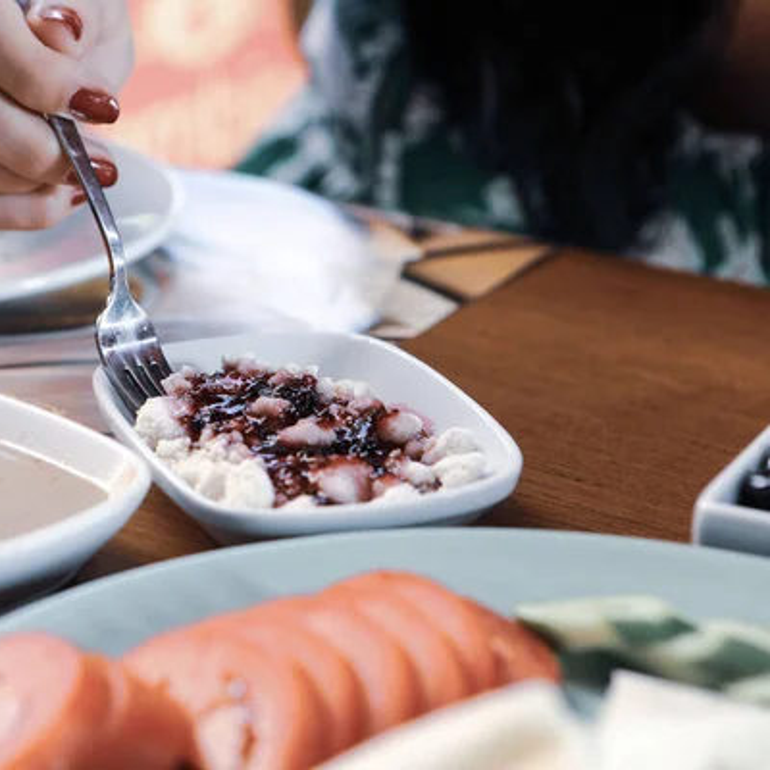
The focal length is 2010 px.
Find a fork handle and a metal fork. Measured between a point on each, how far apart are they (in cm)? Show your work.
Fork handle: at (95, 203), depth ≈ 60.2 cm
Metal fork: at (122, 308), depth ≈ 57.9 cm
Gap in the image plane ≈ 3.4 cm
Depth gap = 60.2 - 57.9 = 2.3 cm
Total distance = sqrt(gap in the image plane^2 + depth gap^2) = sqrt(3.4^2 + 2.3^2) = 4.1 cm
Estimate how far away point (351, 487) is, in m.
0.48
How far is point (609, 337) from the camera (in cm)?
63.3
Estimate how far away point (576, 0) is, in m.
0.89
